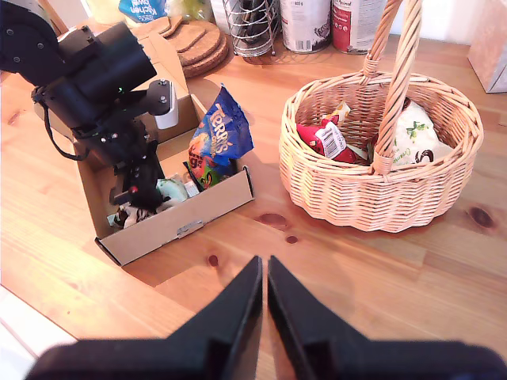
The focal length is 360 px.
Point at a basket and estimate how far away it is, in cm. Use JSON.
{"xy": [383, 197], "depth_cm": 37.0}
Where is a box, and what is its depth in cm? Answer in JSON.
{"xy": [488, 49], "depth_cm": 56.7}
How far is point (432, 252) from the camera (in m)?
0.421
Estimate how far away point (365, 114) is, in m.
0.491
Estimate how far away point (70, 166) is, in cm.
59.8
